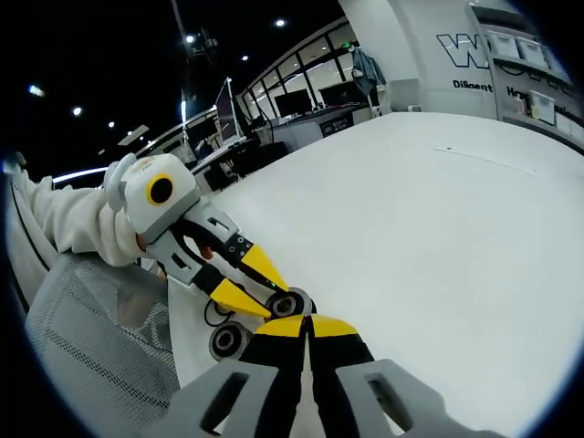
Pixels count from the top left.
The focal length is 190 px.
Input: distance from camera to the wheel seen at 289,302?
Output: The camera is 15 centimetres from the wheel seen at 289,302.
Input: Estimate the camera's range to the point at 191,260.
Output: Approximately 15 centimetres.
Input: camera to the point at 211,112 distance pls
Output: 460 centimetres.
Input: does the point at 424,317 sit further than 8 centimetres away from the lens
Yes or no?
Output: yes
